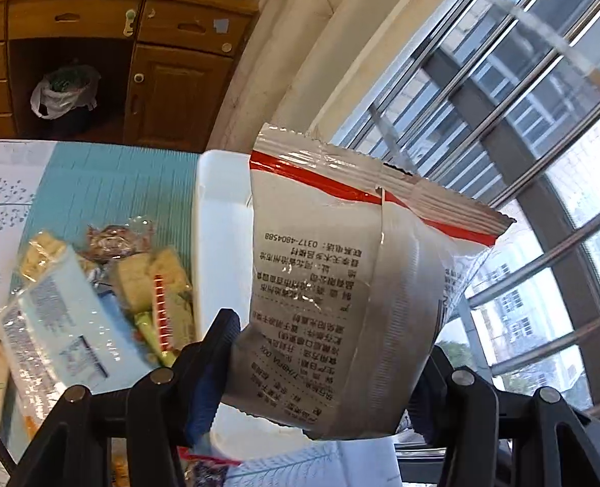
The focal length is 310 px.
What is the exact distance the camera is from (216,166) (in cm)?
35.3

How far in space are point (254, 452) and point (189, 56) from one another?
1005 mm

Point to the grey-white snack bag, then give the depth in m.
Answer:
(352, 294), 0.080 m

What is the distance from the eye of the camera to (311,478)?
0.277 m

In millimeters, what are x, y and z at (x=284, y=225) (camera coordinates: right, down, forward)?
(-4, -5, 86)

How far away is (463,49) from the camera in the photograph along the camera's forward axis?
0.451 m

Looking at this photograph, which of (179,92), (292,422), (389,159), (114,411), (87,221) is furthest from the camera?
(179,92)

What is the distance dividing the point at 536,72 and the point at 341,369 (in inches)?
20.16

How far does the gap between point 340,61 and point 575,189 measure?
0.376 m

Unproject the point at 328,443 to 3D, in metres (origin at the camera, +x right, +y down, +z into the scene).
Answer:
(0.032, 0.231, 0.308)

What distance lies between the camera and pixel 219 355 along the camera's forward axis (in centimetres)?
8.8

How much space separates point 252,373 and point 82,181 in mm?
386

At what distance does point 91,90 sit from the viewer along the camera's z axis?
0.972m

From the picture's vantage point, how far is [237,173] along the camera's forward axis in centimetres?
37.6

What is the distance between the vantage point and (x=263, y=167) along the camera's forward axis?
0.298ft

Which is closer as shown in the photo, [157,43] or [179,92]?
[157,43]

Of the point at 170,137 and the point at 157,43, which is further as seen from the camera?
the point at 170,137

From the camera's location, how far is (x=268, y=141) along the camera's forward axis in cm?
9.3
